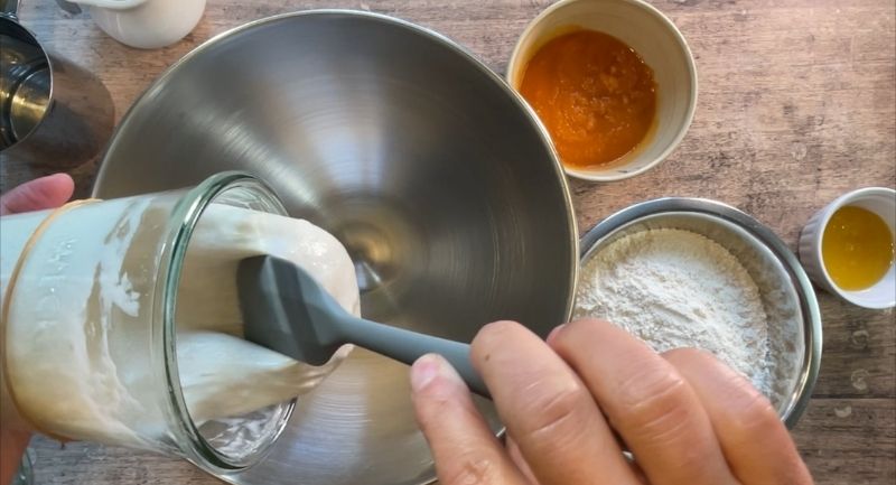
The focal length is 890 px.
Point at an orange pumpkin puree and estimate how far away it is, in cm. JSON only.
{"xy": [590, 96], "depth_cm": 52.7}
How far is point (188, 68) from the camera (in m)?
0.460
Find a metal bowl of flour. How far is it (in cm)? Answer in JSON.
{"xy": [764, 272], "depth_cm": 50.9}
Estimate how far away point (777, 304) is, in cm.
50.9
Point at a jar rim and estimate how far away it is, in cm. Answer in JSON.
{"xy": [168, 322], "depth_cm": 33.3}
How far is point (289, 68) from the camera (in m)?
0.495
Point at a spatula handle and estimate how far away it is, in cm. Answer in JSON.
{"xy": [412, 347], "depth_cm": 38.8}
